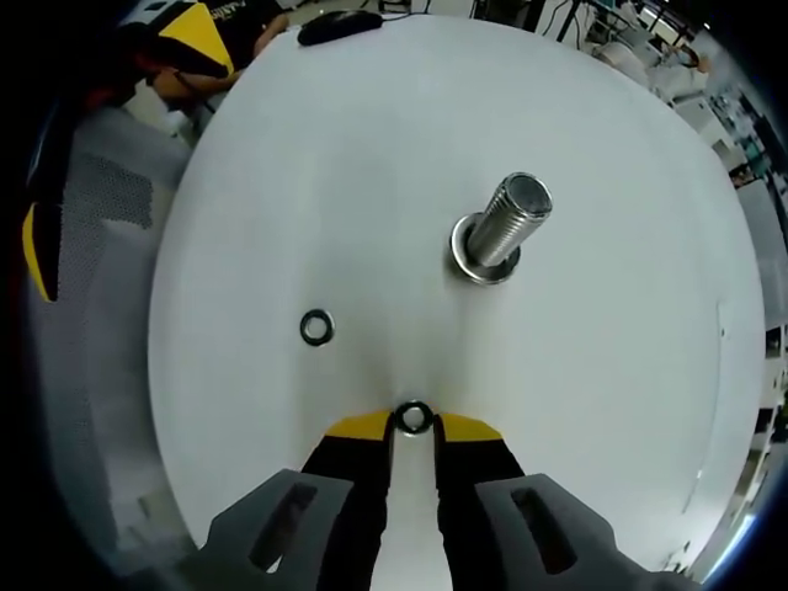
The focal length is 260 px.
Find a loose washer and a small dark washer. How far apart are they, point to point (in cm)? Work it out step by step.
Loose washer: at (317, 325), depth ≈ 13.1 cm
Small dark washer: at (415, 418), depth ≈ 12.3 cm
Offset across the image ≈ 6.9 cm
Depth offset = 13.1 - 12.3 = 0.8 cm
Distance = √(offset across the image² + depth offset²) = √(6.9² + 0.8²) = 6.9 cm
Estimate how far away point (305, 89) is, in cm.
16.7
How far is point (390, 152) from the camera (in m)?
0.149
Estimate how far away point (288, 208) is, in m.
0.143
